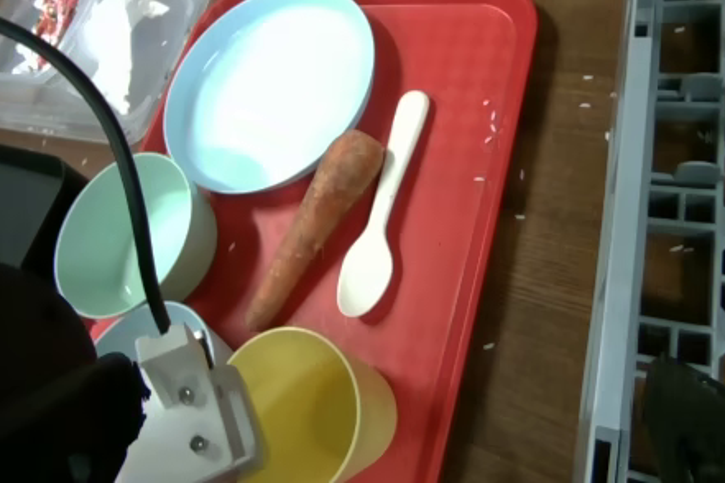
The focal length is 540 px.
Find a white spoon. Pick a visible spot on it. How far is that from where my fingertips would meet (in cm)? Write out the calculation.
Where the fingertips would meet: pixel (388, 381), depth ≈ 9.5 cm
White spoon: pixel (367, 268), depth ≈ 32.9 cm
Ahead = object depth - fingertip depth = 32.9 - 9.5 = 23.4 cm
Right of the fingertips ≈ -1.3 cm
Down from the fingertips ≈ 1.6 cm
Straight-line distance = sqrt(ahead^2 + right^2 + down^2) = sqrt(23.4^2 + (-1.3)^2 + 1.6^2) = 23.5 cm
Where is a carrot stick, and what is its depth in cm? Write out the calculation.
Location: (352, 161)
Opposite edges: (250, 304), (370, 137)
Apparent size = sqrt((370 - 250)^2 + (304 - 137)^2) = 206 px
Real size ≈ 13.0 cm
Distance from the camera = focal length * real size / apparent size = 540 * 13.0 / 206 = 34.1 cm
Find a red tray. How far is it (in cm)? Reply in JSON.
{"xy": [454, 25], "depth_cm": 38.9}
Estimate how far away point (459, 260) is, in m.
0.320
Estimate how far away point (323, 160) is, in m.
0.342
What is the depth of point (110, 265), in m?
0.399
